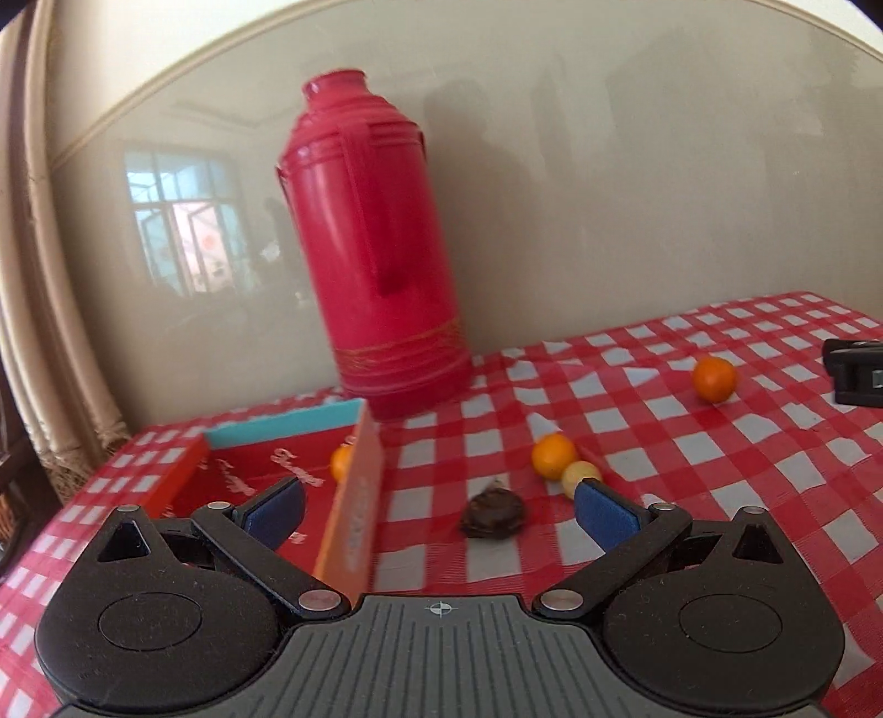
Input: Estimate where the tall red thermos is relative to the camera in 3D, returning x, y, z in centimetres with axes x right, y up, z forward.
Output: (-5.5, 11.6, 33.2)
